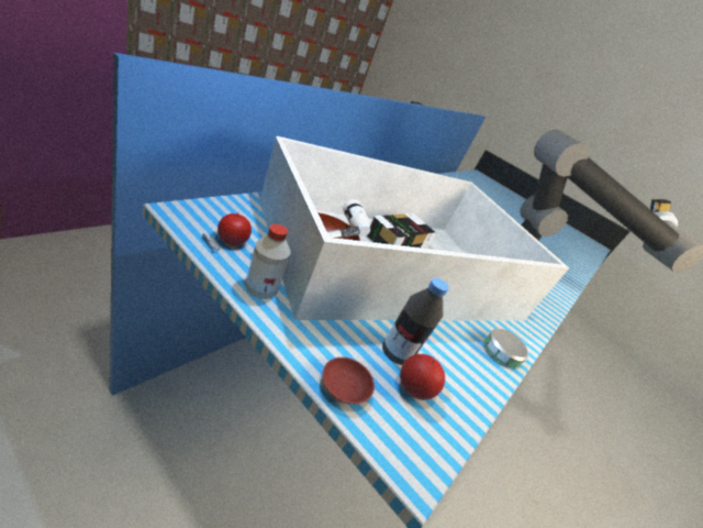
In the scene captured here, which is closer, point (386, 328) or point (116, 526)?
point (386, 328)

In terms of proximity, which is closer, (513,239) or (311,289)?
(311,289)

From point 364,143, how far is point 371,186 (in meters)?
0.404

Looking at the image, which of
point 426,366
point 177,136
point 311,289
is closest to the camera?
point 426,366

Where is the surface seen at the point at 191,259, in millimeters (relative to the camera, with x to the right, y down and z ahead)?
(-291, -9, 692)

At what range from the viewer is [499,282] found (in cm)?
79.6

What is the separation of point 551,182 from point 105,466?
1.452 metres

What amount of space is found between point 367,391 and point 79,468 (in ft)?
3.173

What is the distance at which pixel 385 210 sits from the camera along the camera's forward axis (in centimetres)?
108.0

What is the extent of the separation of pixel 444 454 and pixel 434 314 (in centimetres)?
20.5

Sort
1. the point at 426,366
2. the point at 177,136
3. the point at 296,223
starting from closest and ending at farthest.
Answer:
1. the point at 426,366
2. the point at 296,223
3. the point at 177,136

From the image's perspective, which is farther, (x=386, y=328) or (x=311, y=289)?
(x=386, y=328)

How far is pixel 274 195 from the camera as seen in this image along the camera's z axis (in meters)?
0.832

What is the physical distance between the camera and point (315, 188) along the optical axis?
96.0 centimetres

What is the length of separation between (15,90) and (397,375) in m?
1.595

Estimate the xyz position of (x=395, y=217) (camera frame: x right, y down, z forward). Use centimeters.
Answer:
(11.7, -12.2, 99.5)

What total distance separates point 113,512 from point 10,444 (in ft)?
1.120

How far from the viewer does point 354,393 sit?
1.897 ft

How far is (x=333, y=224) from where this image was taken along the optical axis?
91.6 cm

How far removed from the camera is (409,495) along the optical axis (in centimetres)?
48.7

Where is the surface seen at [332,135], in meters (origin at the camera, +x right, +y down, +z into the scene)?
(-0.061, -0.406, 1.205)

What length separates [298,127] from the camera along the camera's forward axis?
1.079 metres

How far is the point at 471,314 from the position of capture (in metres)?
0.842
